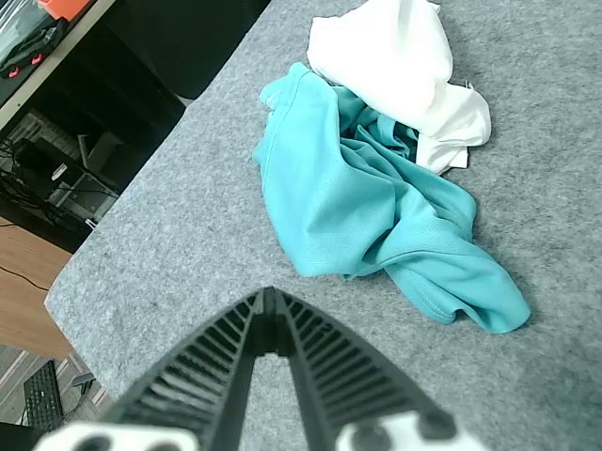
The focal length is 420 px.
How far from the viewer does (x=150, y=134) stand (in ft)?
3.47

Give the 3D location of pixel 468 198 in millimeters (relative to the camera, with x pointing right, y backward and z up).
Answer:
(106, -267, 18)

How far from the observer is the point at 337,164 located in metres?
0.24

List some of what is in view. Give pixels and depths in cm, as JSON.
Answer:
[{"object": "teal shirt", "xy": [366, 208], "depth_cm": 24.7}, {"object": "white shirt", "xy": [386, 56], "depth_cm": 29.9}]

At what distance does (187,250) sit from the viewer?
1.220 ft

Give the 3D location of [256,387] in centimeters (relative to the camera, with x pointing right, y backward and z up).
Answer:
(-2.8, -27.8, -10.5)

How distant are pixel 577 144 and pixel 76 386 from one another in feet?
5.13

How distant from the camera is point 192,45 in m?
0.76

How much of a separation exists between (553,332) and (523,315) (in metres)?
0.02

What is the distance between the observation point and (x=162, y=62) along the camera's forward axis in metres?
0.90

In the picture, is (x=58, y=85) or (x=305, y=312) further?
(x=58, y=85)

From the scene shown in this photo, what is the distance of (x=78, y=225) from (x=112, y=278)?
124.6cm

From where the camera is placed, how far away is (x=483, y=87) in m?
0.32

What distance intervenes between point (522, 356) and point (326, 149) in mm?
155

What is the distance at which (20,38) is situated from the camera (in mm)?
981

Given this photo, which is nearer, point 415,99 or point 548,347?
point 548,347

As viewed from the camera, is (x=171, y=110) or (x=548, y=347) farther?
(x=171, y=110)

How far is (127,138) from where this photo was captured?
1.03 m
